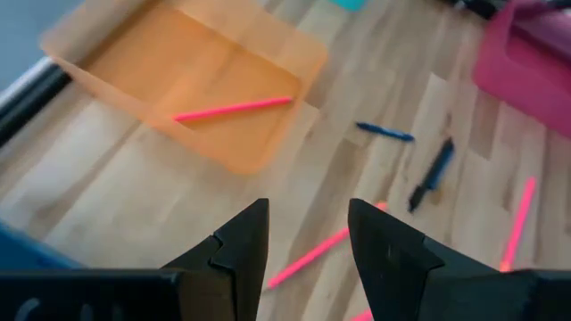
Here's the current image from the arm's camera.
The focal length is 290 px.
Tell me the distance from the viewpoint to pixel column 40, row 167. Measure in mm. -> approx. 305 millimetres
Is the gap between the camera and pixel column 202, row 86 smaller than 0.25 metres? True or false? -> false
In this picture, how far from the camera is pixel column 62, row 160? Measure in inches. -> approx. 12.3 inches
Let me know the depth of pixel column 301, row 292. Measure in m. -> approx. 0.318 metres
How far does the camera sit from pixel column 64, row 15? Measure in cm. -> approx. 36.9 centimetres
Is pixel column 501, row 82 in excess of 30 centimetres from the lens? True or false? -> true
